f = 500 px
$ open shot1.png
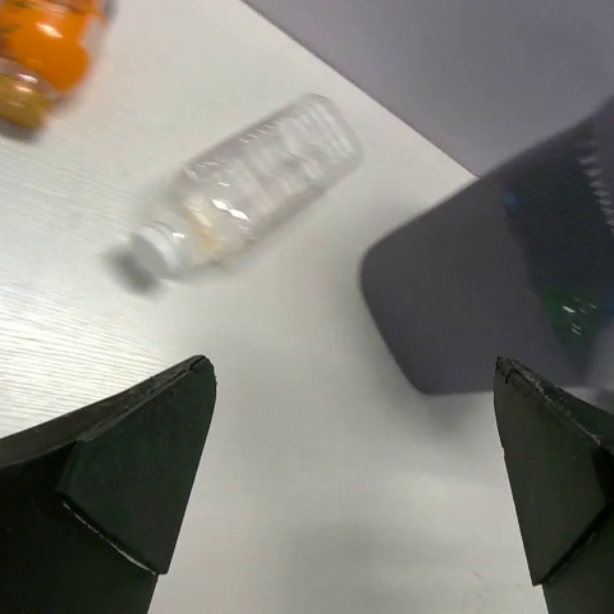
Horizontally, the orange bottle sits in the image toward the left.
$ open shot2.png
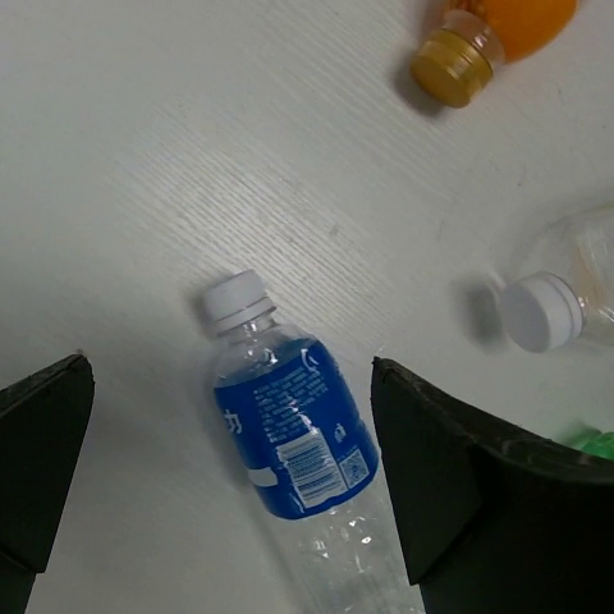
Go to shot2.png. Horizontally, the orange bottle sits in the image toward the right.
